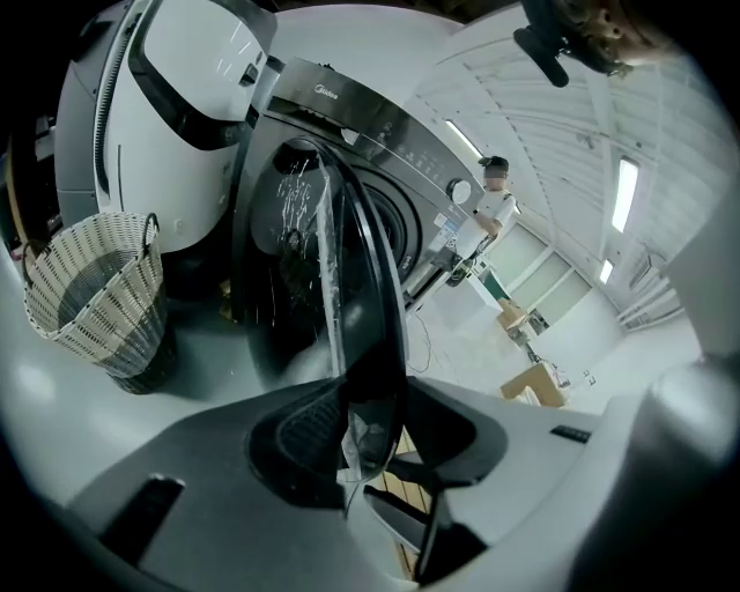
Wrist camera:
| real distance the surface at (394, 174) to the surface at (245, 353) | 0.773 meters |
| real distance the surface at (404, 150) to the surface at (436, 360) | 1.782 meters |
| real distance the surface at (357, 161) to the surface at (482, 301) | 2.255 meters |
